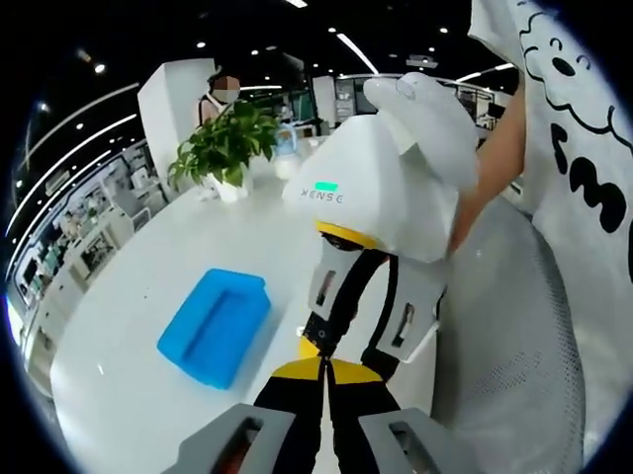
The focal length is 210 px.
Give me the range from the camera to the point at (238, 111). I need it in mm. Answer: 491 mm
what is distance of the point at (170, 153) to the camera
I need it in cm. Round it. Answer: 207 cm
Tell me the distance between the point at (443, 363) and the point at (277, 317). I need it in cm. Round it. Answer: 24 cm
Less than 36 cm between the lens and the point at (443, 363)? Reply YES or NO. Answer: YES
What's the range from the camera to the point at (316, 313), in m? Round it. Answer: 0.15 m
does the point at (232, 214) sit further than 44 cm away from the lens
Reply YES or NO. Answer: YES
